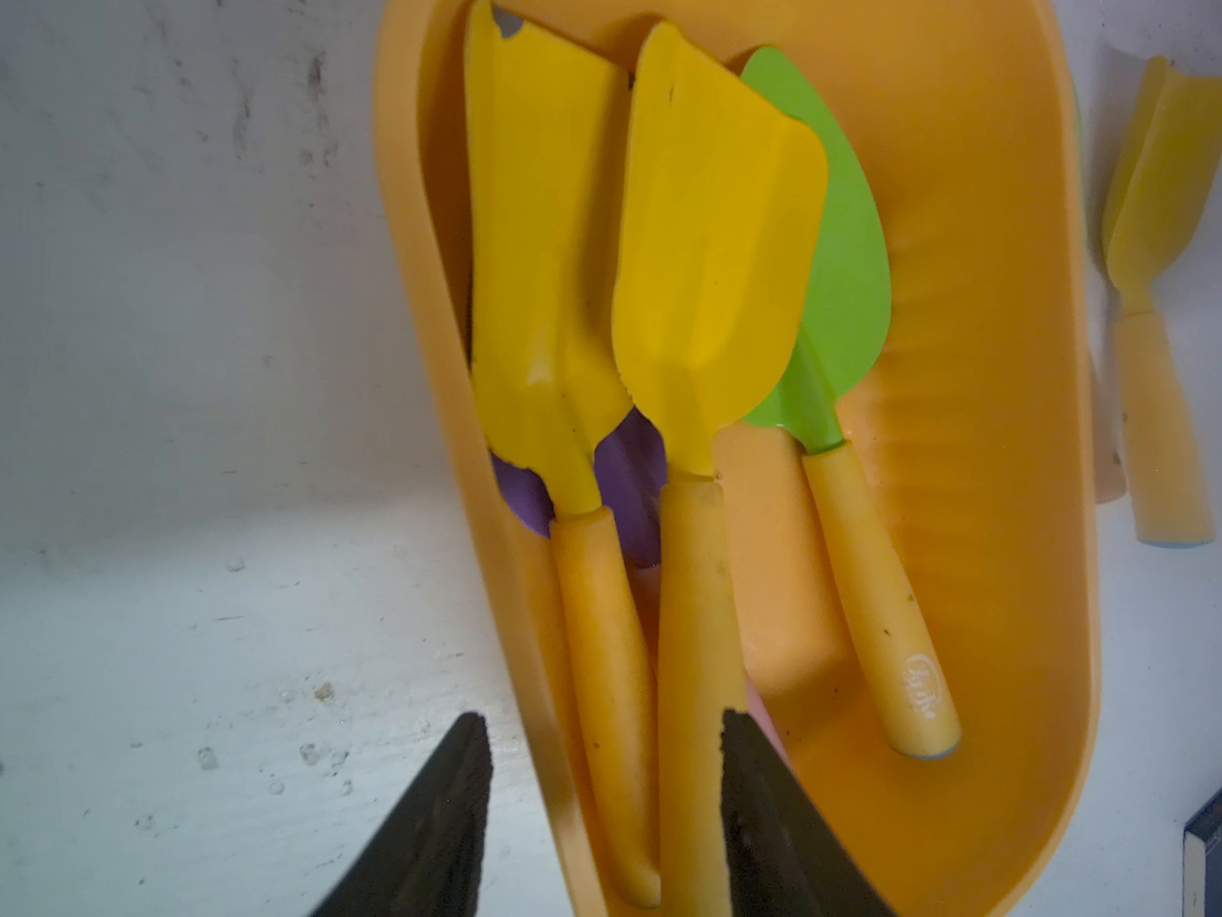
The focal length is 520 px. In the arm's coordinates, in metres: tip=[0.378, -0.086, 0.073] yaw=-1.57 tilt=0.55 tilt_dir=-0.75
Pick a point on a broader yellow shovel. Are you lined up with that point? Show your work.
Broader yellow shovel: pixel (722, 225)
Spot straight below the gripper: (558, 652)
Offset right in the picture ≈ 0.043 m
Offset up in the picture ≈ 0.100 m
Picture right, in the arm's axes = (cos(yaw), sin(yaw)) = (cos(-1.57), sin(-1.57)) = (0.001, -1.000)
Picture up, in the arm's axes = (-sin(yaw), cos(yaw)) = (1.000, 0.001)
Move = offset right · picture right + offset up · picture up = 0.043 · (0.001, -1.000) + 0.100 · (1.000, 0.001) = (0.100, -0.043) m
New position = tip + move = (0.378, -0.086) + (0.100, -0.043) = (0.478, -0.129) m
Distance to move = √(0.100² + (-0.043)²) = 0.109 m
Lined up (within 0.02 m)? 0.109 ≥ 0.02, so no
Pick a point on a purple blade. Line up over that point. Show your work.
Purple blade: pixel (631, 484)
Spot straight below the gripper: (558, 652)
Offset right in the picture ≈ 0.023 m
Offset up in the picture ≈ 0.037 m
Picture right, in the arm's axes = (cos(yaw), sin(yaw)) = (cos(-1.57), sin(-1.57)) = (0.001, -1.000)
Picture up, in the arm's axes = (-sin(yaw), cos(yaw)) = (1.000, 0.001)
Move = offset right · picture right + offset up · picture up = 0.023 · (0.001, -1.000) + 0.037 · (1.000, 0.001) = (0.037, -0.023) m
New position = tip + move = (0.378, -0.086) + (0.037, -0.023) = (0.415, -0.109) m
Distance to move = √(0.037² + (-0.023)²) = 0.044 m
Lined up to begin with (within 0.02 m)? 0.044 ≥ 0.02, so no
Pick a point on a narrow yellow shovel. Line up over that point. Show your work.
Narrow yellow shovel: pixel (541, 225)
Spot straight below the gripper: (558, 652)
Offset right in the picture ≈ -0.004 m
Offset up in the picture ≈ 0.094 m
Picture right, in the arm's axes = (cos(yaw), sin(yaw)) = (cos(-1.57), sin(-1.57)) = (0.001, -1.000)
Picture up, in the arm's axes = (-sin(yaw), cos(yaw)) = (1.000, 0.001)
Move = offset right · picture right + offset up · picture up = -0.004 · (0.001, -1.000) + 0.094 · (1.000, 0.001) = (0.094, 0.004) m
New position = tip + move = (0.378, -0.086) + (0.094, 0.004) = (0.472, -0.082) m
Distance to move = √(0.094² + 0.004²) = 0.094 m
Lined up to begin with (within 0.02 m)? 0.094 ≥ 0.02, so no
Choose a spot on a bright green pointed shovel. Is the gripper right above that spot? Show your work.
Bright green pointed shovel: pixel (849, 293)
Spot straight below the gripper: (558, 652)
Offset right in the picture ≈ 0.100 m
Offset up in the picture ≈ 0.090 m
Picture right, in the arm's axes = (cos(yaw), sin(yaw)) = (cos(-1.57), sin(-1.57)) = (0.001, -1.000)
Picture up, in the arm's axes = (-sin(yaw), cos(yaw)) = (1.000, 0.001)
Move = offset right · picture right + offset up · picture up = 0.100 · (0.001, -1.000) + 0.090 · (1.000, 0.001) = (0.090, -0.100) m
New position = tip + move = (0.378, -0.086) + (0.090, -0.100) = (0.468, -0.186) m
Distance to move = √(0.090² + (-0.100)²) = 0.135 m
Lined up (within 0.02 m)? 0.135 ≥ 0.02, so no
